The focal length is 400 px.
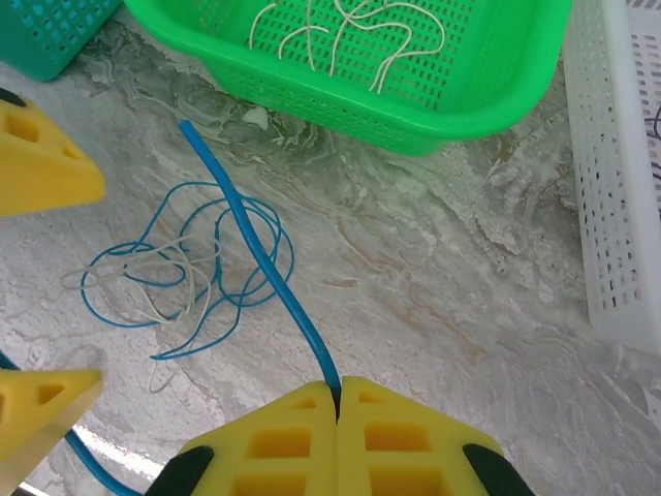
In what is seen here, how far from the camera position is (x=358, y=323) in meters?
0.279

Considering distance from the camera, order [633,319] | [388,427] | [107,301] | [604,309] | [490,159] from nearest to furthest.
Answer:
1. [388,427]
2. [633,319]
3. [604,309]
4. [107,301]
5. [490,159]

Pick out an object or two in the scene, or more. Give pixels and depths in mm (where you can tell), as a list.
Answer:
- green basket (484, 103)
- blue cable (271, 271)
- desk (443, 269): 292 mm

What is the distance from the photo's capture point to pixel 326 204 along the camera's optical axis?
0.991 ft

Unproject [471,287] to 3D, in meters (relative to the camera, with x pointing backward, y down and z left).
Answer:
(-0.289, 0.028, -0.100)

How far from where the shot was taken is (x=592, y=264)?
0.272 meters

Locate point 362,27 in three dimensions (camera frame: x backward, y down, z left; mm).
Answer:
(-336, -185, -25)

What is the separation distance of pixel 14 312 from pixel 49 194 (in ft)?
0.582

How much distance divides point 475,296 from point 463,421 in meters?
0.085

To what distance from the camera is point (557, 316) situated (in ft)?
0.936

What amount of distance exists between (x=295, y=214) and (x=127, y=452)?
191 millimetres

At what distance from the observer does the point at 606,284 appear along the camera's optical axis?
250mm

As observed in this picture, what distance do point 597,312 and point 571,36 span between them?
0.211m

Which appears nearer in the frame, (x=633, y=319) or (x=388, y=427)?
(x=388, y=427)

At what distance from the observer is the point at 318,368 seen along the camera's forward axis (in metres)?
0.271

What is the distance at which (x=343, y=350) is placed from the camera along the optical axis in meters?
0.274

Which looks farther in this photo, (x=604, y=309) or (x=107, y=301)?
(x=107, y=301)

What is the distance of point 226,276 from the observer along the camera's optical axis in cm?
28.5
